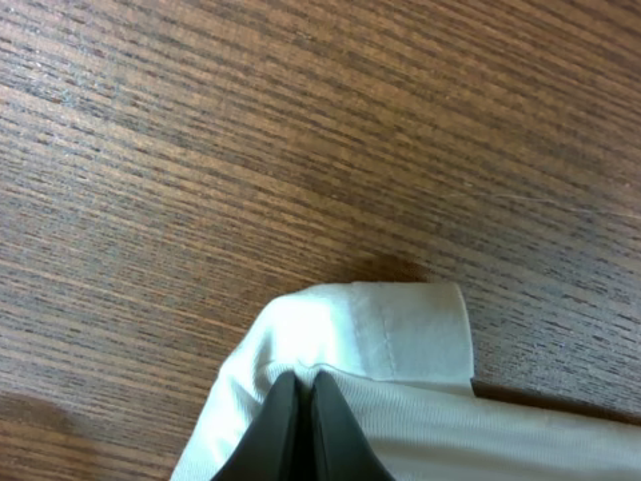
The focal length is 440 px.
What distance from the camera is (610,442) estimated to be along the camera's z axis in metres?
0.113

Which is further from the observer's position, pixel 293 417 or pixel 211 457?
pixel 211 457

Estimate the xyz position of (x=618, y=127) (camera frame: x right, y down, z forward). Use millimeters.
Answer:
(68, -26, 100)

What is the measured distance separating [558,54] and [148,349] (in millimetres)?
110

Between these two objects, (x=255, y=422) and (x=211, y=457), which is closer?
(x=255, y=422)

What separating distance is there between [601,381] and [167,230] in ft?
0.364

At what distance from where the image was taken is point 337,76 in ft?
0.296

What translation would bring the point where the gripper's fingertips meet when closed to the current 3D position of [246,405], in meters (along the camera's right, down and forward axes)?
(-0.013, 0.003, 0.001)

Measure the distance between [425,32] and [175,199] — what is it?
6.3 cm

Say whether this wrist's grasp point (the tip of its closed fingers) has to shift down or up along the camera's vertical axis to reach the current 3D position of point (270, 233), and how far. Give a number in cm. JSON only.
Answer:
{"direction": "up", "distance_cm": 3.5}

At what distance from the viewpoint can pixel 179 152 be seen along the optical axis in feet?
0.290

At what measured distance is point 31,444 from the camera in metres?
0.093

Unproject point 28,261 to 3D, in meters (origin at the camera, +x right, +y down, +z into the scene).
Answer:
(-0.060, 0.004, 0.088)

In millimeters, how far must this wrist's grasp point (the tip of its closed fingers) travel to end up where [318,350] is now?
10

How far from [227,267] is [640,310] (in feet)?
0.330

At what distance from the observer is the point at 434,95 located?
0.093 meters

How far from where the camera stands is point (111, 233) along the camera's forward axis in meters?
0.089

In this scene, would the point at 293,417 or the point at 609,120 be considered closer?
the point at 293,417

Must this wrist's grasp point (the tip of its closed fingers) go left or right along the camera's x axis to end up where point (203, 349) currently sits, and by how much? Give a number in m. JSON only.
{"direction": "left", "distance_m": 0.023}

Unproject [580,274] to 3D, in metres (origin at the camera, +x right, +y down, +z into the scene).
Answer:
(0.062, 0.008, 0.104)

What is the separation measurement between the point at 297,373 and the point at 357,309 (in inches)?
0.76

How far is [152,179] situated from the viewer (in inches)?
3.48

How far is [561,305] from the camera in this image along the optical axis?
105mm

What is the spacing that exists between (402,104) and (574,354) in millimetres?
74

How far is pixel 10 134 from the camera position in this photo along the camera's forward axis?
8.4cm
